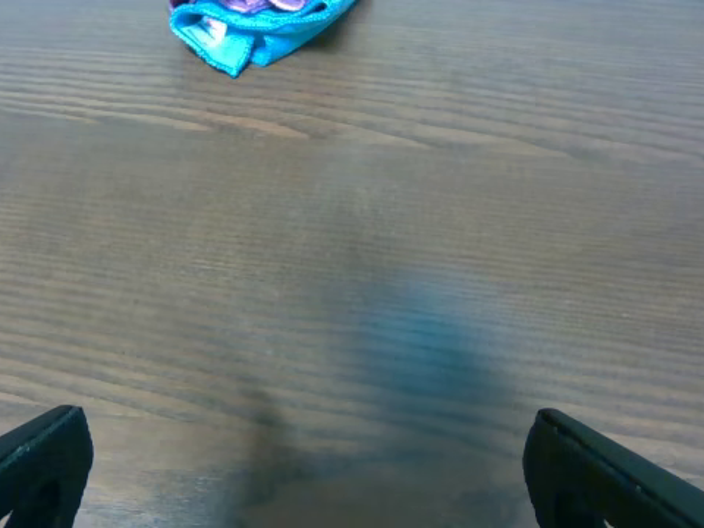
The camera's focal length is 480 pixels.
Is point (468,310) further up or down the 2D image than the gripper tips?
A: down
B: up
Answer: B
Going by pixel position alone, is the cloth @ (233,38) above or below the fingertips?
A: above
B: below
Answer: A
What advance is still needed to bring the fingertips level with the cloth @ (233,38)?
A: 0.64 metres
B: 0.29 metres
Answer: B
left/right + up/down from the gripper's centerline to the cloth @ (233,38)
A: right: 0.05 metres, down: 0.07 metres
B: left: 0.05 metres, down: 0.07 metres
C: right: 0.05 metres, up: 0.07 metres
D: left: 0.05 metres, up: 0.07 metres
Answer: D
